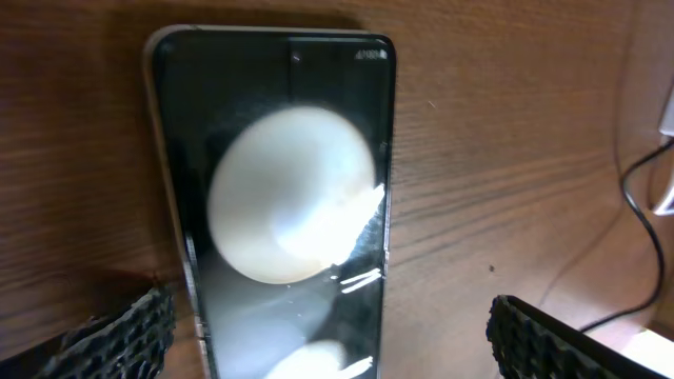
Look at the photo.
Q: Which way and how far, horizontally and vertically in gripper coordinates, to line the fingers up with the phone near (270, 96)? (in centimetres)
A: 1.7 to the left, 5.5 up
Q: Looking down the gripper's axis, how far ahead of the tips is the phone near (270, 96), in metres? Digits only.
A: 0.021
